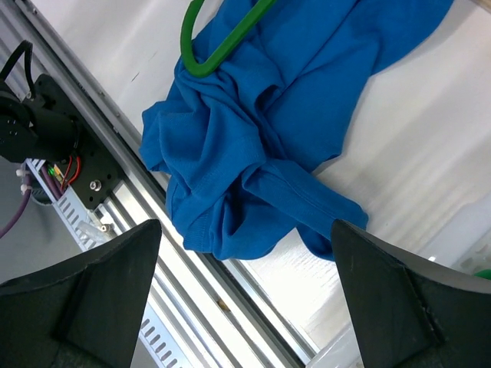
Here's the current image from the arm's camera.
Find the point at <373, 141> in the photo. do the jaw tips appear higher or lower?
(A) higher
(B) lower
(B) lower

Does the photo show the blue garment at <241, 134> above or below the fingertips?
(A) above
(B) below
(A) above

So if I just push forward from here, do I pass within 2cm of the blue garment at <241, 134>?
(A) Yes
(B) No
(B) No

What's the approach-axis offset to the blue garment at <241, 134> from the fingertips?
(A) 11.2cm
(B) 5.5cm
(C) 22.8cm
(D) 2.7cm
(A) 11.2cm

